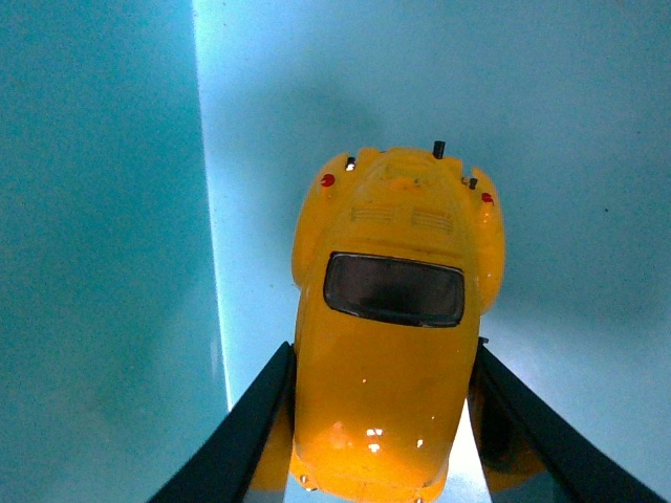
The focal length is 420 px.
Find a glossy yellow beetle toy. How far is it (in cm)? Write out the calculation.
Pixel: (399, 245)
Edges: (297, 321), (478, 322)
Size in the image = √((478 − 297)² + (322 − 321)²) = 181 px
Physical size ≈ 3.6 cm
Distance from the camera = focal length × physical size / size in the image = 420 × 3.6 / 181 = 8.4 cm
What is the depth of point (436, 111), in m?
0.125
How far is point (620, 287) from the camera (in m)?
0.121
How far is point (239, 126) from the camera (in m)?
0.139
